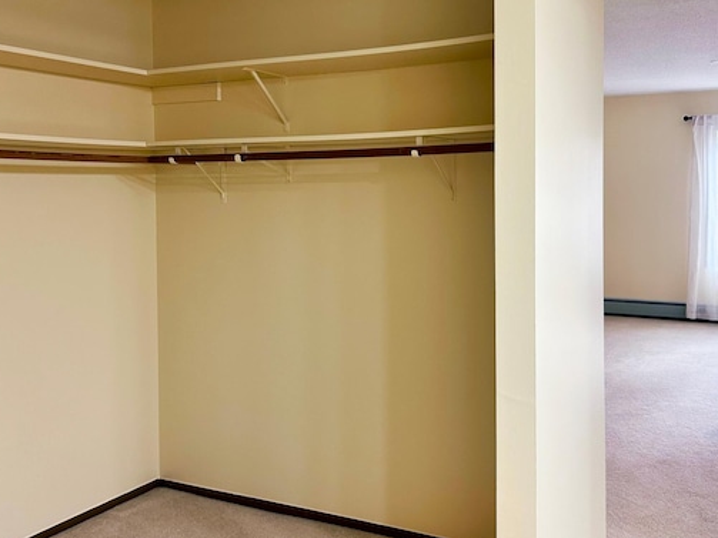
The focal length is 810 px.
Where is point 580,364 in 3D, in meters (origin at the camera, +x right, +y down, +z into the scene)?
(0.75, 0.32, 2.72)

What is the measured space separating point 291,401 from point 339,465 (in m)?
0.36

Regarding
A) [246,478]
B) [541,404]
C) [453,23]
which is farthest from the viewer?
[246,478]

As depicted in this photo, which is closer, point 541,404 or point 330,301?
point 541,404

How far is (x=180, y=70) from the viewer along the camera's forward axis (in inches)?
134

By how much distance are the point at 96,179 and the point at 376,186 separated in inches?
49.5

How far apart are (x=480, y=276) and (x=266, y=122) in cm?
123

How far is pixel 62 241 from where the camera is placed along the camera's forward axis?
3.47m

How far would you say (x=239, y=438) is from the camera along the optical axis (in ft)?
12.4

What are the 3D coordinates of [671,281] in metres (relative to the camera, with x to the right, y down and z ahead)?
(3.48, 0.14, 8.89)

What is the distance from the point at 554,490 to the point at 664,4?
10.7ft

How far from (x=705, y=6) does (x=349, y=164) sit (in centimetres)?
261

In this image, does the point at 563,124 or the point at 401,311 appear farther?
the point at 401,311

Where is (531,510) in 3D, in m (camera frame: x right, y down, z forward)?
(0.50, 0.70, 2.32)

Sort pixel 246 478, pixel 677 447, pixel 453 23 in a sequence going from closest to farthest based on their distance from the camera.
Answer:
pixel 453 23
pixel 246 478
pixel 677 447

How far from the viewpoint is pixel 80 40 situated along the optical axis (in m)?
3.53

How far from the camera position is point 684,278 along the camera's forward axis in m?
8.80

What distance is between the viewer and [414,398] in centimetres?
330

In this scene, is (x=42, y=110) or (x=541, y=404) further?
(x=42, y=110)

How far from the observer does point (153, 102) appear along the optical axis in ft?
12.8

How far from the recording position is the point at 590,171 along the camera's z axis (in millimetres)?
2838

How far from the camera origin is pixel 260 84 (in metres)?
3.30

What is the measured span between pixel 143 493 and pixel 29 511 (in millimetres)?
638
